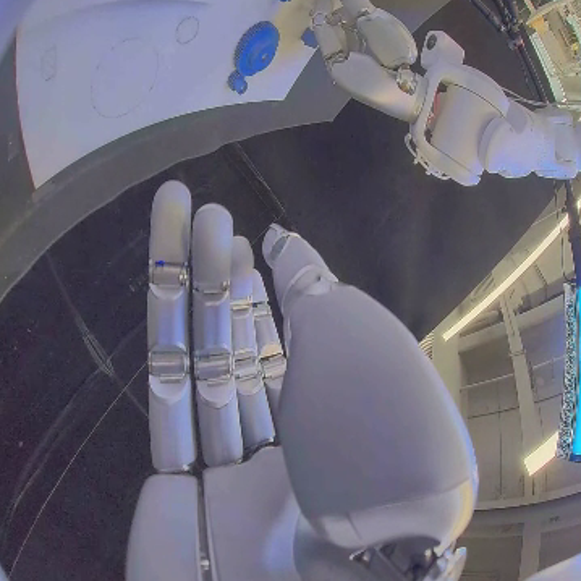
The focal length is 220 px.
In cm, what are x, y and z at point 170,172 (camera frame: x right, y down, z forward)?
(-47.2, -37.1, 74.8)

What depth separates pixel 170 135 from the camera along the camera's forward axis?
0.23 m

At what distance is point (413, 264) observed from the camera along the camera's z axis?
3.329 feet

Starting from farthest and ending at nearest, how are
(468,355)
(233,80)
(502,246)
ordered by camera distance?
(468,355), (502,246), (233,80)

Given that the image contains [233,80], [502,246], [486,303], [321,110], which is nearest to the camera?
[233,80]

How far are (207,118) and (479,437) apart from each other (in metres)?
2.96

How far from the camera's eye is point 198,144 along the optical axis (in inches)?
11.53

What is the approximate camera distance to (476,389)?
186.3 centimetres

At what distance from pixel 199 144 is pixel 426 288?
1.17 metres

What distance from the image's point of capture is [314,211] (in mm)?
1016

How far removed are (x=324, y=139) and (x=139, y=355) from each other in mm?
957

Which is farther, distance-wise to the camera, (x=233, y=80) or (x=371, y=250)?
(x=371, y=250)

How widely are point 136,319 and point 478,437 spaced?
118.17 inches

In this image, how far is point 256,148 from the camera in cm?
93.8

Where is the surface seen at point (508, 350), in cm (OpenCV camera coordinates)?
(259.1, 52.8, 171.1)

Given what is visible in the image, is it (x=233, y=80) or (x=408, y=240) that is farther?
(x=408, y=240)

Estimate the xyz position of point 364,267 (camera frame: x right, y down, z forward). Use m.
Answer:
(0.384, -0.098, 1.084)

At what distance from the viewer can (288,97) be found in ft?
1.23

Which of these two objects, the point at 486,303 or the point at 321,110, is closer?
the point at 321,110

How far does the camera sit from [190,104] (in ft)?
0.70

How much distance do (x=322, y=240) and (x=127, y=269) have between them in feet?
2.77

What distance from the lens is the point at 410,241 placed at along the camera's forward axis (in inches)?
38.35

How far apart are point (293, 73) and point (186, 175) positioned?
2.113 feet
